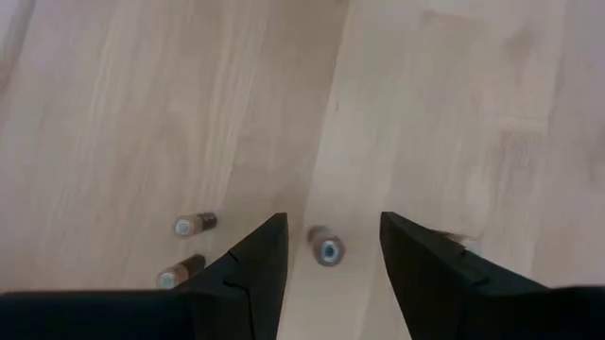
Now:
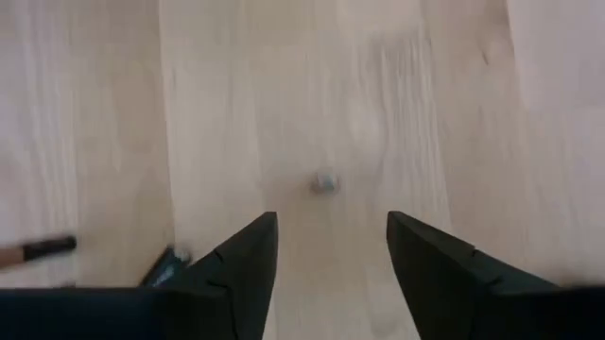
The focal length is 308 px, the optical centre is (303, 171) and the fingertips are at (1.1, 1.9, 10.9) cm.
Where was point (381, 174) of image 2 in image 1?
[481, 242]
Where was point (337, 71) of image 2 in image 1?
[468, 148]
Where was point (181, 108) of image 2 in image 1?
[335, 135]
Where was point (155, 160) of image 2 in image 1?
[302, 170]
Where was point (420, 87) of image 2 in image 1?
[531, 183]
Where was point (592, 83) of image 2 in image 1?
out of view
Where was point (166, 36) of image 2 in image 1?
[339, 73]
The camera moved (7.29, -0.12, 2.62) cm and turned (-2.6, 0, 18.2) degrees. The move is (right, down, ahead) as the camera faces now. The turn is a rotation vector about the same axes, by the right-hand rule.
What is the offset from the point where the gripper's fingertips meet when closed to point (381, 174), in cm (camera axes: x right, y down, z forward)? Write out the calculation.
In image 1: (481, 242)
Lens distortion: small
Without the rotation = (481, 242) rotated by (2.6, 0, -18.2) degrees = (491, 169)
Shift in x = 491 - 381 = 110 px
Pixels from centre = 491 - 303 = 188 px
Depth = (focal length * move right - pixels from centre * move ahead) / shift = (308 * 7.29 - 188 * 2.62) / 110 = (2245.32 - 492.56) / 110 = 1752.76 / 110 = 15.9 cm
Right of the camera = (x - centre x) * depth / focal length = (381 - 303) * 15.9 / 308 = 4.0 cm
Down from the camera = (y - centre y) * depth / focal length = (174 - 171) * 15.9 / 308 = 0.2 cm
From the fingertips = (right, down, depth) - fingertips = (4.0, 0.2, 15.9) - (1.1, 1.9, 10.9) = (2.9, -1.7, 5.0) cm
Between the fingers? no
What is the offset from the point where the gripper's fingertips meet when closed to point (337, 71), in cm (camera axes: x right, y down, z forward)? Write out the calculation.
In image 1: (468, 148)
Lens distortion: small
Without the rotation = (468, 148) rotated by (2.6, 0, -18.2) degrees = (452, 83)
Shift in x = 452 - 337 = 115 px
Pixels from centre = 452 - 303 = 149 px
Depth = (focal length * move right - pixels from centre * move ahead) / shift = (308 * 7.29 - 149 * 2.62) / 115 = (2245.32 - 390.38) / 115 = 1854.94 / 115 = 16.1 cm
Right of the camera = (x - centre x) * depth / focal length = (337 - 303) * 16.1 / 308 = 1.8 cm
Down from the camera = (y - centre y) * depth / focal length = (71 - 171) * 16.1 / 308 = -5.2 cm
From the fingertips = (right, down, depth) - fingertips = (1.8, -5.2, 16.1) - (1.1, 1.9, 10.9) = (0.7, -7.1, 5.2) cm
Between the fingers? no
